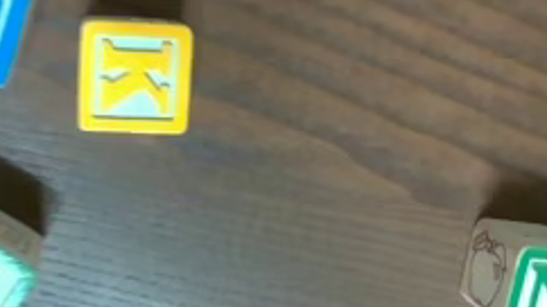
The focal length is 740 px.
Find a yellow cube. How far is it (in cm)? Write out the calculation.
Location: (136, 73)
Edges: (79, 73), (190, 79)
Apparent size = sqrt((190 - 79)^2 + (79 - 73)^2) = 111 px
Actual size ≈ 3.0 cm
Depth = focal length * actual size / apparent size = 740 * 3.0 / 111 = 20.0 cm
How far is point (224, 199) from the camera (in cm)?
24.6
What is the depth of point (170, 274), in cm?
25.0
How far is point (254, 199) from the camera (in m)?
0.25
